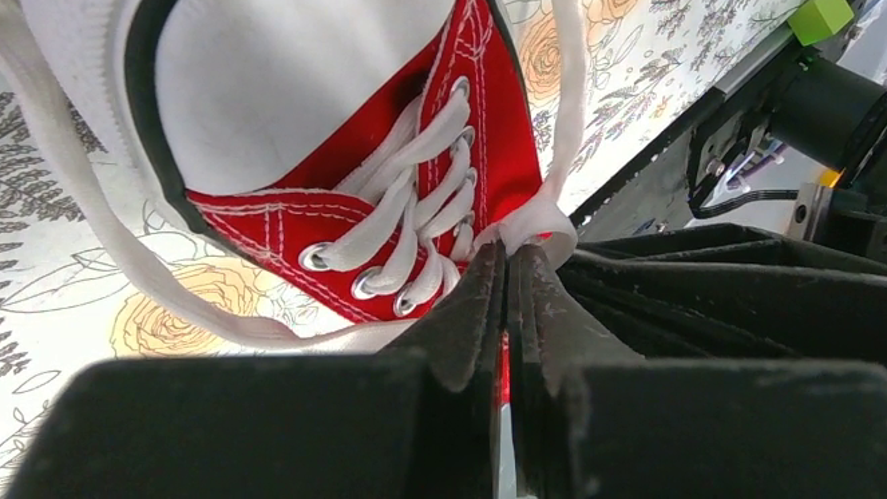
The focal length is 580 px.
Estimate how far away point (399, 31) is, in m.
0.107
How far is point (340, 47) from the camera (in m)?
0.097
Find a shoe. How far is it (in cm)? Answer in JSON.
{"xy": [266, 27], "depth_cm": 8.5}
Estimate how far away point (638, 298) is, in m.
0.139
